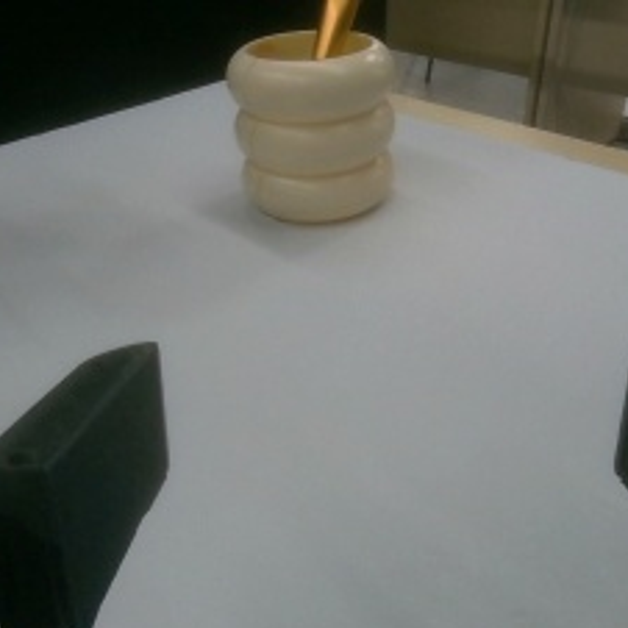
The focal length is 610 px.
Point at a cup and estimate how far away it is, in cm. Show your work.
Position in the image: (312, 123)
Edges: (237, 126), (393, 126)
Apparent span = 393 − 237 = 156 px
Real span ≈ 9.7 cm
Depth = focal length × real span ÷ apparent span = 610 × 9.7 ÷ 156 = 37.9 cm
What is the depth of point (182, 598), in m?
0.197
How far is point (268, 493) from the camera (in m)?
0.229
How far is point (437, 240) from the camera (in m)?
0.370
